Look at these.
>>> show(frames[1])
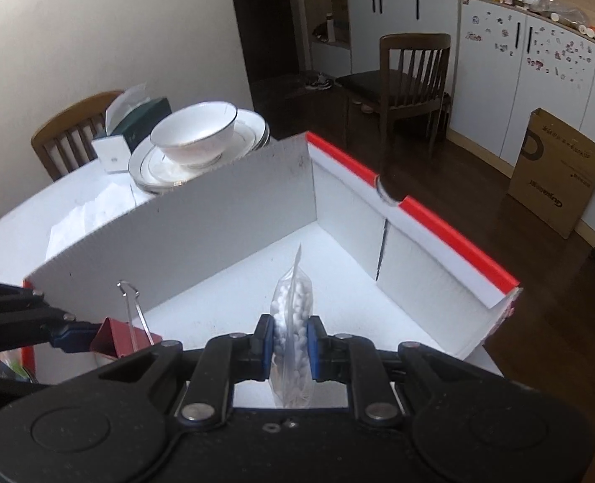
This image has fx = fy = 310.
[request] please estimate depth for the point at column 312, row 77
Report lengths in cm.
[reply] around 261.9 cm
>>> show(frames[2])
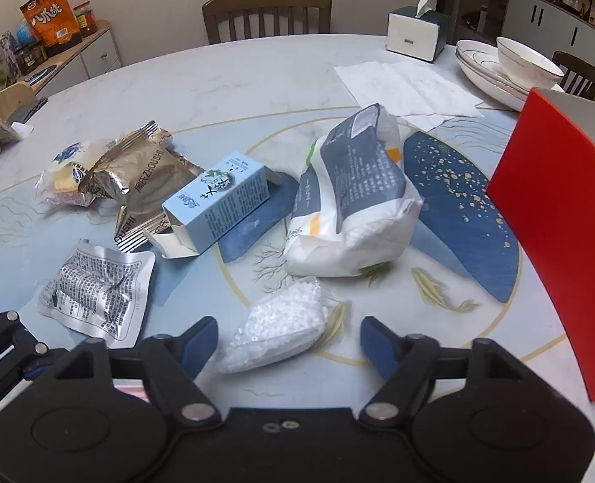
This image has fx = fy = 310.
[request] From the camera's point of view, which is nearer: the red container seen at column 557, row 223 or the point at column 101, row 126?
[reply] the red container seen at column 557, row 223
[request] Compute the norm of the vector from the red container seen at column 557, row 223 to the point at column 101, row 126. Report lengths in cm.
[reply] around 49.1 cm
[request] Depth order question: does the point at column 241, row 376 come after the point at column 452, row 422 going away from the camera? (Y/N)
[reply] Y
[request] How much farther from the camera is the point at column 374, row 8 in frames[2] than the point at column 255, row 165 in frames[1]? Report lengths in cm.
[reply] 69.8 cm
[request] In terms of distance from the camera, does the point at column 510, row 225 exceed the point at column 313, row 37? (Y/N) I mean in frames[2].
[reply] N
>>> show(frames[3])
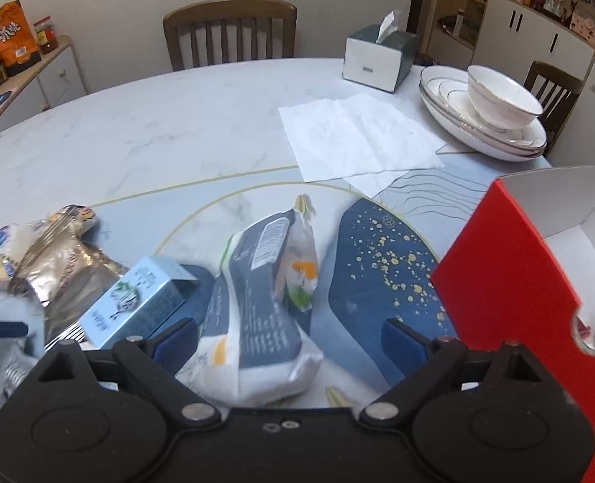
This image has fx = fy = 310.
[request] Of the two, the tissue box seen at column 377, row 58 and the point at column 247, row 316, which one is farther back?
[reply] the tissue box seen at column 377, row 58
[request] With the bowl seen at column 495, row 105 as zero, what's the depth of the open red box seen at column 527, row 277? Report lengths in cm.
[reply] around -15.6 cm
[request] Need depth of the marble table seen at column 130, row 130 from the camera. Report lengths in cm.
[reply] around 34.6 cm
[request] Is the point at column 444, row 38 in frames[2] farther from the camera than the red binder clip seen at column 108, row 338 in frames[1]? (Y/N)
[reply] Y
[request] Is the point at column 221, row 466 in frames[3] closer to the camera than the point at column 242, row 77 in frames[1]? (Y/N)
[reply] Y
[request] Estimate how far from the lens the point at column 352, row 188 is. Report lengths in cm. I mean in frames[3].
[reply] around 29.0 cm
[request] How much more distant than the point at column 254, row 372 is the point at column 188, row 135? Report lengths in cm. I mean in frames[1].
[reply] around 29.9 cm
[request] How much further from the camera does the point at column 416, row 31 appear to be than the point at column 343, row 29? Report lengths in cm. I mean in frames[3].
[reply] around 140.2 cm
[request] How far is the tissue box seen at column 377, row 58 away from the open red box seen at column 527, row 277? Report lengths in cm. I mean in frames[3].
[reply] around 37.9 cm
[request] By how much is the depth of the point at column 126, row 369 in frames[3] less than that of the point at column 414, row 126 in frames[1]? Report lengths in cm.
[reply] 174.3 cm
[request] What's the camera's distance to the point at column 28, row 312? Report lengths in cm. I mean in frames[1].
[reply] around 11.8 cm
